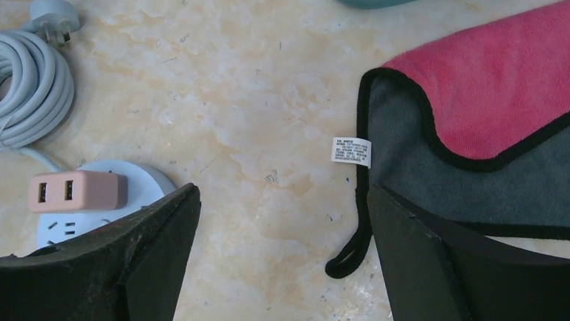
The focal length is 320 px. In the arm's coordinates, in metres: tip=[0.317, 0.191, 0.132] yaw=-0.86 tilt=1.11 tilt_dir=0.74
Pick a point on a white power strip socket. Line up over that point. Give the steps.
White power strip socket: pixel (61, 226)
Where the gripper would land: (298, 203)
Error right in the image: about -0.180 m
Error up in the image: about -0.018 m
Image right, in the arm's axes = (cos(yaw), sin(yaw)) = (cos(-0.86), sin(-0.86)) = (0.652, -0.758)
Image up, in the arm's axes = (-sin(yaw), cos(yaw)) = (0.758, 0.652)
Move = error right * image right + error up * image up = -0.180 * (0.652, -0.758) + (-0.018) * (0.758, 0.652) = (-0.131, 0.125) m
Goal = tip + move = (0.317, 0.191) + (-0.131, 0.125) = (0.186, 0.316) m
Distance to move = sqrt((-0.131)^2 + 0.125^2) = 0.181 m
Lined up before moving (within 0.02 m)? 0.181 >= 0.02, so no
